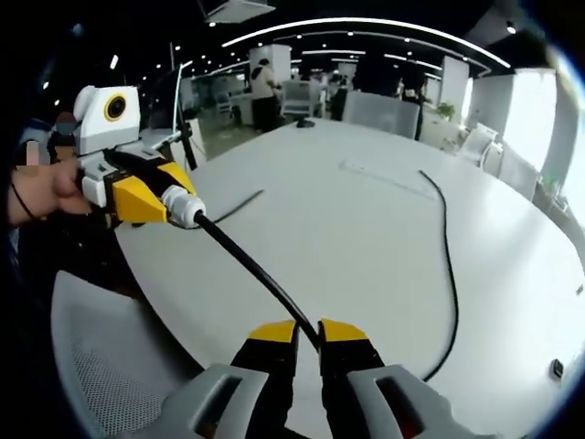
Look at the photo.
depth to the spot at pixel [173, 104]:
41.0 cm
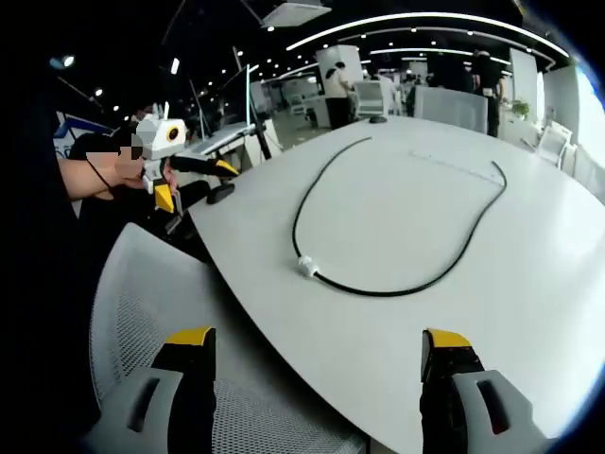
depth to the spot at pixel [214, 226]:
52.2 cm
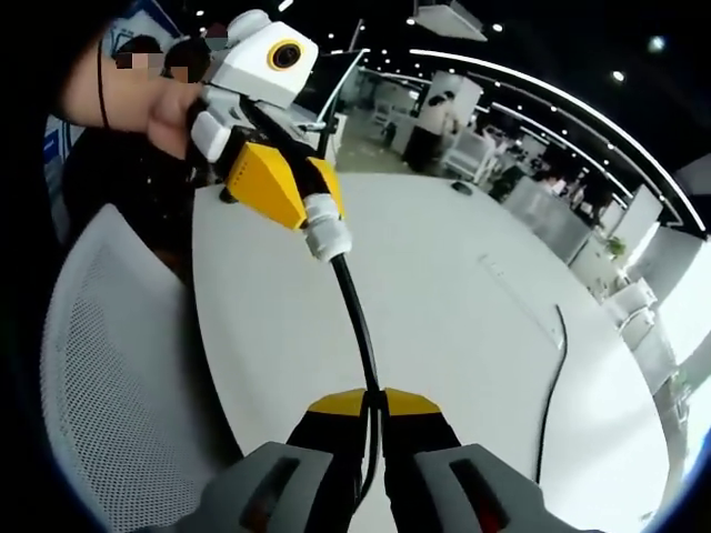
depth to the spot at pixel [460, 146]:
235.4 cm
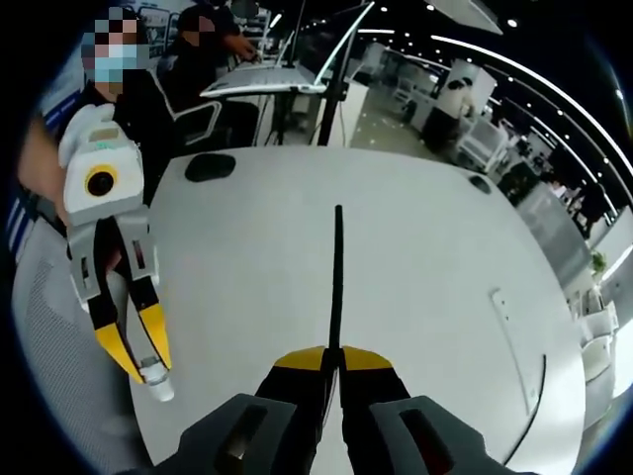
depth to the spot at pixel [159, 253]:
22.3 cm
